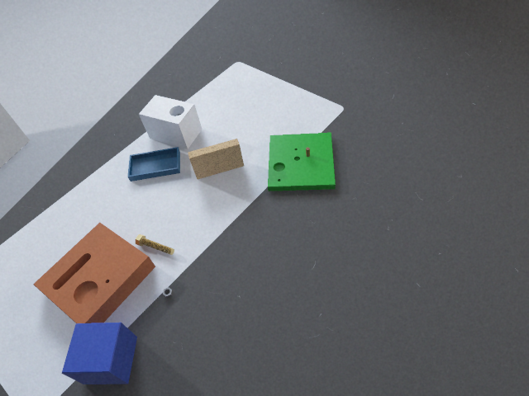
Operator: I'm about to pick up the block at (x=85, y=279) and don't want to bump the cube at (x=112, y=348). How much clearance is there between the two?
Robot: 0.6 cm
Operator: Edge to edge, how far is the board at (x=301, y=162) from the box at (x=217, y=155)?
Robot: 3.4 cm
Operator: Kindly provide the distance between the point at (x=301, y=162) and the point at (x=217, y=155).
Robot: 11.0 cm
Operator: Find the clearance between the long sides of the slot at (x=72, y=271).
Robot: 1.1 cm
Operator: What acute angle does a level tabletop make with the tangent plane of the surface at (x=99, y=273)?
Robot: 0°
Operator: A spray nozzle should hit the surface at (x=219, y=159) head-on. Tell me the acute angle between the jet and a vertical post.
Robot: 90°
